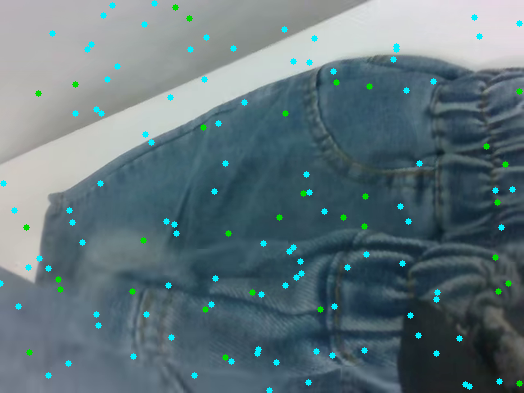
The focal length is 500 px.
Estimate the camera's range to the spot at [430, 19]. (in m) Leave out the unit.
0.287
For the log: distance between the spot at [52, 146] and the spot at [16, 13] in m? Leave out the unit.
0.256
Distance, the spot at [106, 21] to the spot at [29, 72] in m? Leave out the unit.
0.129
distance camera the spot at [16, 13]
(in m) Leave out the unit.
0.410
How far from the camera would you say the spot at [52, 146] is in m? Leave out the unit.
0.642
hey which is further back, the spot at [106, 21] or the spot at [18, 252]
spot at [18, 252]
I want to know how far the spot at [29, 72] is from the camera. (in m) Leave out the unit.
0.503
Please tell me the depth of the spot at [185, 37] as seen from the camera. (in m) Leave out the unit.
0.444
